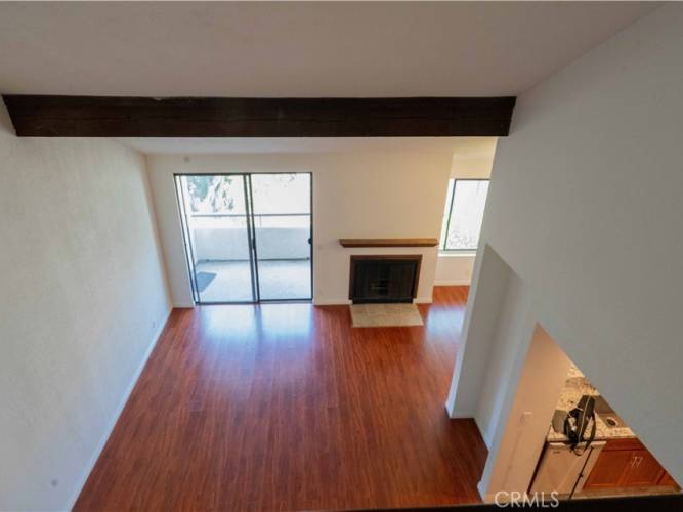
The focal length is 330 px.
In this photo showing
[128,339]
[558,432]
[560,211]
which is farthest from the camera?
[128,339]

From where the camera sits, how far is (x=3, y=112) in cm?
186

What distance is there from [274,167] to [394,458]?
3.64m

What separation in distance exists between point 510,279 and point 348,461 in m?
2.11

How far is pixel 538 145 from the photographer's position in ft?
6.20

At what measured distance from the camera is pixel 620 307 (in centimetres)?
133

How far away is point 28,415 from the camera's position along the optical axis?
2038mm

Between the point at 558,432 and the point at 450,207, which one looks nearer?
the point at 558,432

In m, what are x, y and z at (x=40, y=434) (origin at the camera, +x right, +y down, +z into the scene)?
(-2.08, 1.23, 2.15)

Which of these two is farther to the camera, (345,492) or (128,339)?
(128,339)

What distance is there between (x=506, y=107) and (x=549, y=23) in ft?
3.32

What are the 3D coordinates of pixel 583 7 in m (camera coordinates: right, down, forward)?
(0.76, -0.79, 1.11)

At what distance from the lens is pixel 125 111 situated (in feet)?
6.24

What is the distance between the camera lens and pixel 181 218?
4626 mm

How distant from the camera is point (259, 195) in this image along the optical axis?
486 centimetres

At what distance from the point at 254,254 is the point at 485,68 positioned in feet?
13.5

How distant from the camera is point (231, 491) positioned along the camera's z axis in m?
2.71

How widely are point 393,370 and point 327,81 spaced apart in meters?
3.37

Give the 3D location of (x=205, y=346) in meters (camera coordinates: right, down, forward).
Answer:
(-1.83, 1.21, 4.31)

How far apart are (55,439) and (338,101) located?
3108 millimetres

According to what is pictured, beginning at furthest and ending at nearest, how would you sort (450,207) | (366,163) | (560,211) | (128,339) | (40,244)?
1. (450,207)
2. (366,163)
3. (128,339)
4. (40,244)
5. (560,211)

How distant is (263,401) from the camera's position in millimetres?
3535
